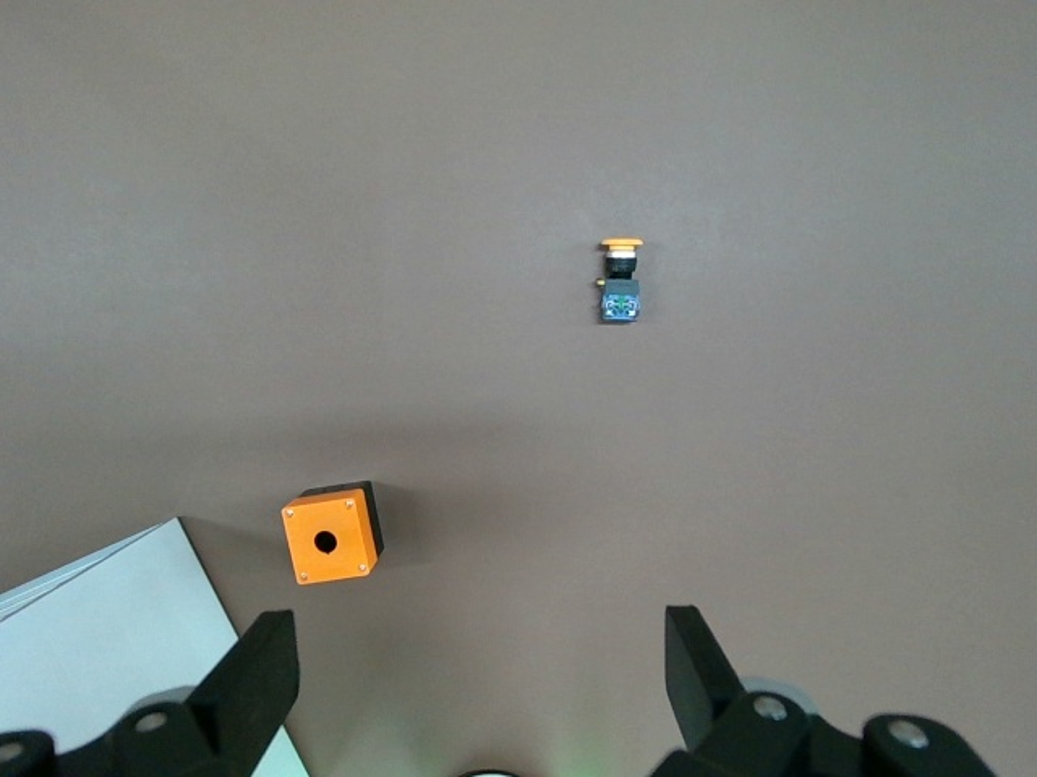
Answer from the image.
1. With the gripper opened to 13 cm, will the orange box fit between the fingers?
Yes.
